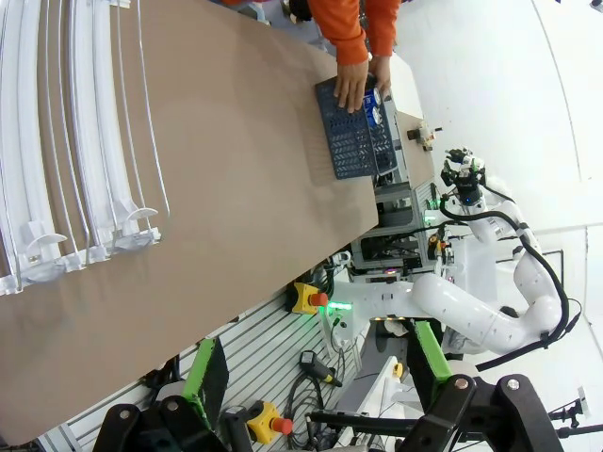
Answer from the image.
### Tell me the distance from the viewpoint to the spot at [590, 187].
350.8 cm

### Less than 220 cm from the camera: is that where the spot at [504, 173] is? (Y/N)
N

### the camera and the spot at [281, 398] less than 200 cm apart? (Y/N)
Y

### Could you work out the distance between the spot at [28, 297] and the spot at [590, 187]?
534.9 cm

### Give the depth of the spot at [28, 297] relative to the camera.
27.0 cm

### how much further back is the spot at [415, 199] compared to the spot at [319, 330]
151.5 cm

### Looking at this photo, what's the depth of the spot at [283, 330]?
88.6 cm

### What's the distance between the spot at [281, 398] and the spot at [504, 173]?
454.9 cm

